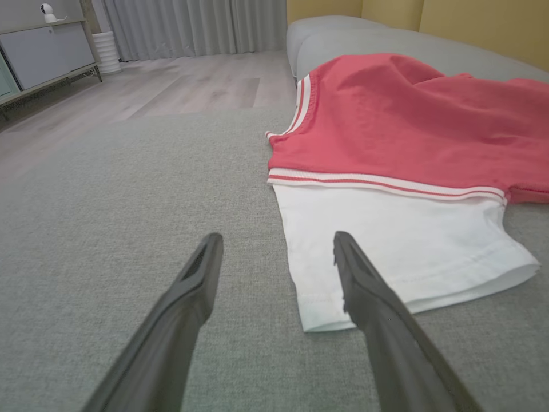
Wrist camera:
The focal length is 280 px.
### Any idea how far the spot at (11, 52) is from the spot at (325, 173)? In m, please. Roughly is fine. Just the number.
2.35

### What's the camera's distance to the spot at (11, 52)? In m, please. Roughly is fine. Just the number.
1.65

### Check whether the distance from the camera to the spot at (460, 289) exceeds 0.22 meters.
no

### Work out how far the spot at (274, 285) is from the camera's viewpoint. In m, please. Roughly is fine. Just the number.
0.16

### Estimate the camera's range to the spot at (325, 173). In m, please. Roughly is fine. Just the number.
0.23

